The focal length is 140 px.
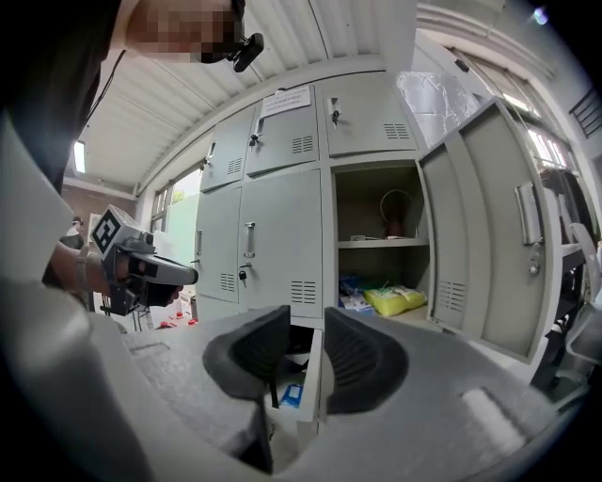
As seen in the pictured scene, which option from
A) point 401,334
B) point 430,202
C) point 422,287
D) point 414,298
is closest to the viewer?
point 401,334

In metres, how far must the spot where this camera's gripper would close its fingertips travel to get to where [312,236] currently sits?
0.280

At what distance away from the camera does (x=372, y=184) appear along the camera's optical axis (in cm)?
49.2

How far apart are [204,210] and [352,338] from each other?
67.9 centimetres

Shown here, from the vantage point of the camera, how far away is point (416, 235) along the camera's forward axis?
43.8 cm

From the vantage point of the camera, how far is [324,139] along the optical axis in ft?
1.299

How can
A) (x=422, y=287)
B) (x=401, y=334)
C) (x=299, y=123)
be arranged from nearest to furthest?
(x=401, y=334), (x=422, y=287), (x=299, y=123)

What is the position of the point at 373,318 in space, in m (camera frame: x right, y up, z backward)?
(0.046, -0.053, -0.079)

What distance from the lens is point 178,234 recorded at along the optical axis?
205.5 centimetres

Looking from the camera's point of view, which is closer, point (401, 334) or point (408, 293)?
point (401, 334)

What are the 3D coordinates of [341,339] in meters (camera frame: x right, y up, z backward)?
(0.028, -0.071, -0.084)

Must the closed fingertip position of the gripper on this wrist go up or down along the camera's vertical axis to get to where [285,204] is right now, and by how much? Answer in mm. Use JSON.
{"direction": "up", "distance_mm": 148}

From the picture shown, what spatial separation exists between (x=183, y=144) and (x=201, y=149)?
1.165 ft

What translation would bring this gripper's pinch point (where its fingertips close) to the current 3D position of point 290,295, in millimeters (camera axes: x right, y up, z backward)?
(-26, -110, -274)

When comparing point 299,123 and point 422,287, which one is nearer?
point 422,287

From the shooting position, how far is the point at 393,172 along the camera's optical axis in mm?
381

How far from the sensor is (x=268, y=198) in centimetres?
43.1

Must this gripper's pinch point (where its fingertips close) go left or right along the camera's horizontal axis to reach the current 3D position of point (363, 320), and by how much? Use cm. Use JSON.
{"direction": "right", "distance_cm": 4.5}

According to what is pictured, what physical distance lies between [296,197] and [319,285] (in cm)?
25.5

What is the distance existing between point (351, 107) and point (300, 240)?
0.476 meters

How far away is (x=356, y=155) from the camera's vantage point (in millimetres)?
359

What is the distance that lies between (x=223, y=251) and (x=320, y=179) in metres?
0.417

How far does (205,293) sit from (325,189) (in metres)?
0.608

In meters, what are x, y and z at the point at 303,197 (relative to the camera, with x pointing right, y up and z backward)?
(0.004, 0.113, -0.398)

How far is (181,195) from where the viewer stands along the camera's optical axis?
2240 millimetres

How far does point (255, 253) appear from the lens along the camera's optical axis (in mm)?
423
